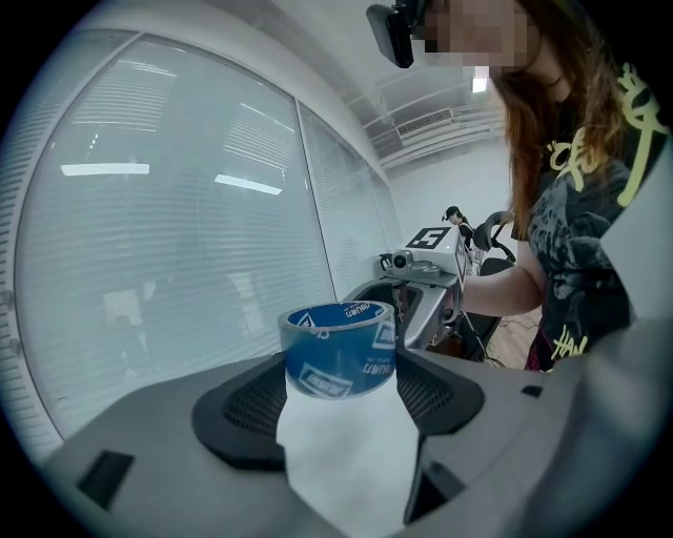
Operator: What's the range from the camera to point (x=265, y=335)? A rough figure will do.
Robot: Point (x=265, y=335) sits about 472 mm away.
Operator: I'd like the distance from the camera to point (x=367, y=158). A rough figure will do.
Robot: That's 1853 mm.
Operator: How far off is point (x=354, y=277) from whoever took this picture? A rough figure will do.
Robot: That's 1004 mm.
